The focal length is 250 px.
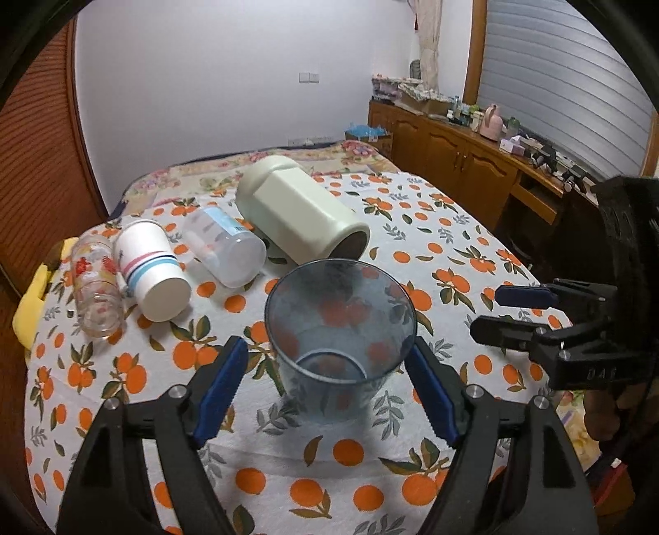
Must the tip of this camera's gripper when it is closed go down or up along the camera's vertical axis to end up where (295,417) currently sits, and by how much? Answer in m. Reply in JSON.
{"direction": "down", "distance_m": 0.066}

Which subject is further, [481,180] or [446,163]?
[446,163]

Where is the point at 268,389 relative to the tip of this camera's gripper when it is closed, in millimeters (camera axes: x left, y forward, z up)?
(44, 40, -51)

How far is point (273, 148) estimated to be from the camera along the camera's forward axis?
4.350 ft

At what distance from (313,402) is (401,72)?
8.859 ft

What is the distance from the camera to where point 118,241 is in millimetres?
184

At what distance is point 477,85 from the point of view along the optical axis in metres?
1.283

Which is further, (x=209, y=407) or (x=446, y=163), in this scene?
(x=446, y=163)

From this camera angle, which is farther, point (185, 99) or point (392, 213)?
point (185, 99)

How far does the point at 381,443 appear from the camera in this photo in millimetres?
146

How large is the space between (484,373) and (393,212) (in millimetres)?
256

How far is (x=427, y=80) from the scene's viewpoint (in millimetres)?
1523

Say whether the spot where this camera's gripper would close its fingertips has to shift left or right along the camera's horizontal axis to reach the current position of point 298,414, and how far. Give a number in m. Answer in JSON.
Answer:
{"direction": "left", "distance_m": 0.020}

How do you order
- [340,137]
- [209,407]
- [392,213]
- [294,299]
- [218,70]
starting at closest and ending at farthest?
[209,407], [294,299], [392,213], [218,70], [340,137]

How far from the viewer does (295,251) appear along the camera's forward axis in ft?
0.742

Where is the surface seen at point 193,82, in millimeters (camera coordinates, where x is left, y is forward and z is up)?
(1021, 1300, 1458)

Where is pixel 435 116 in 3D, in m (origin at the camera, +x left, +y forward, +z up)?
(-0.759, 1.424, 1.114)

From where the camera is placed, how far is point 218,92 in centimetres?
145.5

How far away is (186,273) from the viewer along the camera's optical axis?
0.244 metres

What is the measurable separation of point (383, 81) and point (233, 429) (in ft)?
7.806

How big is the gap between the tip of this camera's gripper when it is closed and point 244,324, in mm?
107

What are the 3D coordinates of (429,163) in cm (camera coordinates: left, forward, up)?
(-71.0, 154.6, 77.0)

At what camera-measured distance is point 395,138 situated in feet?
5.880

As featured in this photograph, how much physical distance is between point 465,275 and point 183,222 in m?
0.378

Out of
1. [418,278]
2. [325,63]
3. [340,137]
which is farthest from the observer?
[340,137]

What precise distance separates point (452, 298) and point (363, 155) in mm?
1192

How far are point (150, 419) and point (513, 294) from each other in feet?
0.823
